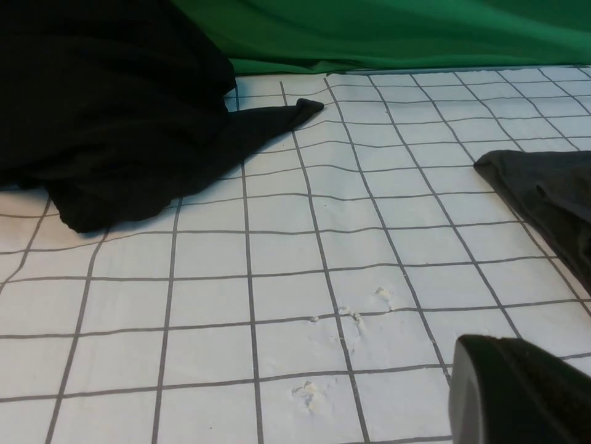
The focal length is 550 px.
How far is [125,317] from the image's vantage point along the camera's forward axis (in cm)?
30.8

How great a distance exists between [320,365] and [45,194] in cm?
24.6

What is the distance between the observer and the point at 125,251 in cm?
35.4

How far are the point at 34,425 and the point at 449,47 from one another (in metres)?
0.541

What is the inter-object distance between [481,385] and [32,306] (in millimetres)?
285

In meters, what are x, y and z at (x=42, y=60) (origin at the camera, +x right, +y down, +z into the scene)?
(-0.172, -0.110, 0.378)

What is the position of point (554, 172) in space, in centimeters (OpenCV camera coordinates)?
(18.4, -3.5, 39.9)

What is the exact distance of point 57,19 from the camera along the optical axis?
40.6cm

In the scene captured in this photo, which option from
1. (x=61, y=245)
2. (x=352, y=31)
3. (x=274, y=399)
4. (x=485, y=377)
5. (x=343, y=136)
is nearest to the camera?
(x=485, y=377)

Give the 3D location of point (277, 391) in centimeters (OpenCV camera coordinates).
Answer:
(-0.9, 8.3, 26.9)

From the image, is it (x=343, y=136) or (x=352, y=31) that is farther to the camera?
(x=352, y=31)

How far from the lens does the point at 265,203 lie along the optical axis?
401mm

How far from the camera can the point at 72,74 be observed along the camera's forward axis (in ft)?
1.239

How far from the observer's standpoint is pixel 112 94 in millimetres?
377

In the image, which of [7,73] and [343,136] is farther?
[343,136]

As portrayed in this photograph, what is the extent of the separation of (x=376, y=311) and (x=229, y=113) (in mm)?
273

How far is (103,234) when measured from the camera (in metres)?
0.368

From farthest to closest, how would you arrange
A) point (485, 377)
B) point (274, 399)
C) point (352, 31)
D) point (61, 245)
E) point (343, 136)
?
1. point (352, 31)
2. point (343, 136)
3. point (61, 245)
4. point (274, 399)
5. point (485, 377)

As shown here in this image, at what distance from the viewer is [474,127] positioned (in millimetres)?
505

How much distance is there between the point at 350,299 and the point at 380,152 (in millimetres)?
181

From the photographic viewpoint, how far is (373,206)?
403mm
